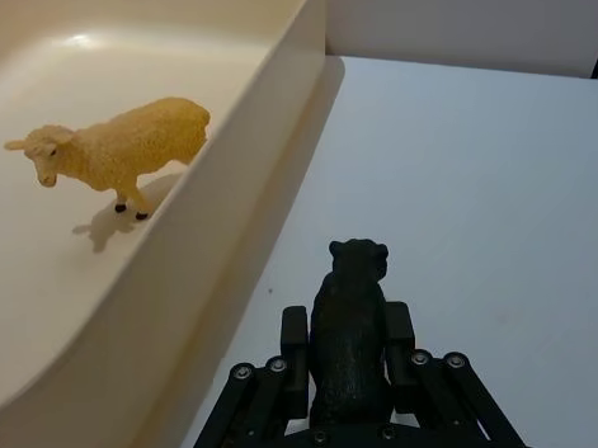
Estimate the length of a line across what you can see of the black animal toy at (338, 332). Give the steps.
True span ~ 2.4 cm
Endpoints: (310, 332), (385, 332)
Span in the image = 385 - 310 = 75 px
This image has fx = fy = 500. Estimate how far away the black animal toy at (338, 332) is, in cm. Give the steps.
Depth = focal length * true span / span in the image = 500 * 2.4 / 75 = 16.0 cm
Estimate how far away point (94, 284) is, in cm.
23.9
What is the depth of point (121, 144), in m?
0.237
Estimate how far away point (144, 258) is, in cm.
14.9
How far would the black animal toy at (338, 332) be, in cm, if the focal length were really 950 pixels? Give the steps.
Depth = focal length * true span / span in the image = 950 * 2.4 / 75 = 30.4 cm
